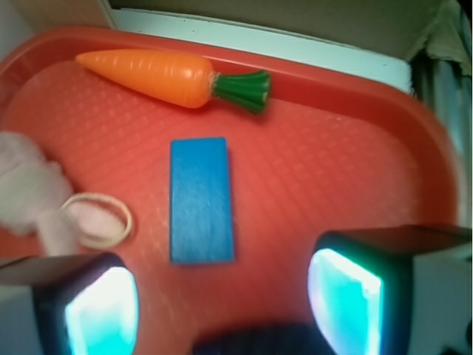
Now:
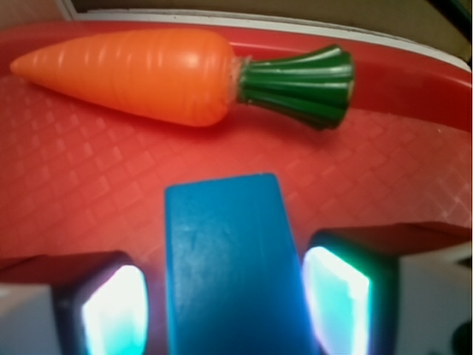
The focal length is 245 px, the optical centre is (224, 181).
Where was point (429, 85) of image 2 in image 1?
[331, 90]
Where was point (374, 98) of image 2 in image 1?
[298, 96]
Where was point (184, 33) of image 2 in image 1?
[185, 56]
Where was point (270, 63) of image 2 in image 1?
[230, 77]
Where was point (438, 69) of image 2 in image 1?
[338, 80]
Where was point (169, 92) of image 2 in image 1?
[175, 90]
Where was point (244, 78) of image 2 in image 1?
[215, 84]
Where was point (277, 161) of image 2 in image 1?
[234, 130]
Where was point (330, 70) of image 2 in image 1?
[257, 85]
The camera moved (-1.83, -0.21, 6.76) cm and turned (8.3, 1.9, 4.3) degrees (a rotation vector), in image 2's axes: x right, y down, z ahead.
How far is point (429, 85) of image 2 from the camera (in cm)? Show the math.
Same point in image 1: (331, 90)
Lens distortion: too large to triangulate
Depth ≈ 7.9 cm
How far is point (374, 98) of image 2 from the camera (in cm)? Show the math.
Same point in image 1: (298, 96)
Lens distortion: too large to triangulate
Depth ≈ 8.7 cm
